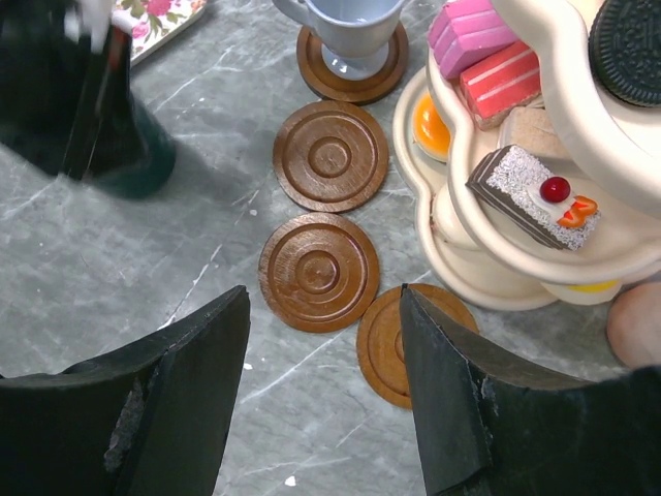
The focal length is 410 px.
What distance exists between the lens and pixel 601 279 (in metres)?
0.230

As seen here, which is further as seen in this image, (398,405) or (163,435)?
(398,405)

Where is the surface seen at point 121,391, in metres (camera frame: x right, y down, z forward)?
(-0.034, 0.023, 0.063)

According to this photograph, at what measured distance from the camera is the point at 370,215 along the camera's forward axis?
383mm

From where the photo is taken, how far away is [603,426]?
0.039m

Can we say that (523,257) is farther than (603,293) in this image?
No

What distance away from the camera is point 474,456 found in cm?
6.6

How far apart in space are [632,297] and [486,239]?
19.4 centimetres

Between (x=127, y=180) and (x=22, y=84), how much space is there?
0.482 ft

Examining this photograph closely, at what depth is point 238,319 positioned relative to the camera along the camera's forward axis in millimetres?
131

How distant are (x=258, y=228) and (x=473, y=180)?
217 millimetres

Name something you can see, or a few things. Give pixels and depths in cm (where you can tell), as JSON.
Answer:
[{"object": "grey-blue mug", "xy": [348, 22]}, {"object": "stand", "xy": [455, 267], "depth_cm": 36.6}]

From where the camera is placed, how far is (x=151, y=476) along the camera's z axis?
0.075 metres

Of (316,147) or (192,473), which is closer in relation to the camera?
(192,473)

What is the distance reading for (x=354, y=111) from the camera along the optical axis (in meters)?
0.386

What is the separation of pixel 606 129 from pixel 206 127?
1.160 ft

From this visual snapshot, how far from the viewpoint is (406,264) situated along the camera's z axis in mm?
376

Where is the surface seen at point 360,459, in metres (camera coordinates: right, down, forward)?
(0.020, 0.188, 0.355)
